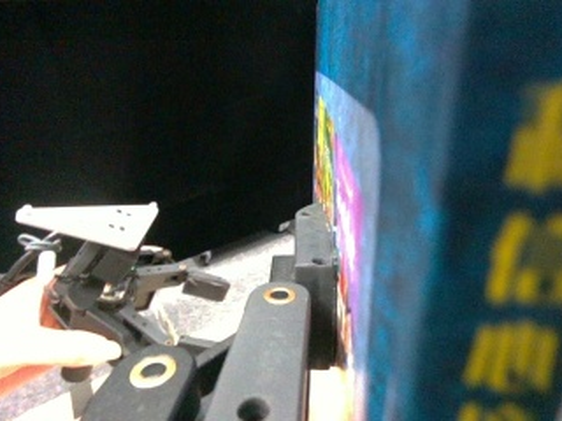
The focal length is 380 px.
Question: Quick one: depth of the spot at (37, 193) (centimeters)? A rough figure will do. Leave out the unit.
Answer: 116

